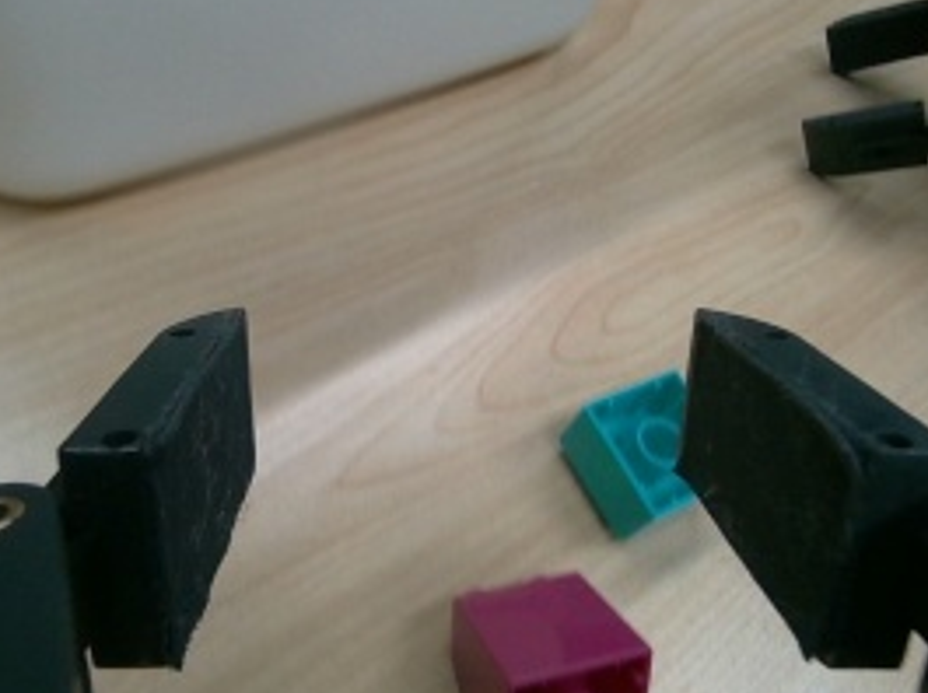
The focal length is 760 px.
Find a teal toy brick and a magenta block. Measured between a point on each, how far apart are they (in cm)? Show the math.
Teal toy brick: pixel (621, 439), depth ≈ 19.4 cm
Magenta block: pixel (551, 663), depth ≈ 14.6 cm
Gap in the image plane ≈ 4.5 cm
Depth gap = 19.4 - 14.6 = 4.8 cm
Distance = √(gap in the image plane² + depth gap²) = √(4.5² + 4.8²) = 6.6 cm
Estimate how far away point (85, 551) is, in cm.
7.0
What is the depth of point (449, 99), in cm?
27.9
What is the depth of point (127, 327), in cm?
20.0
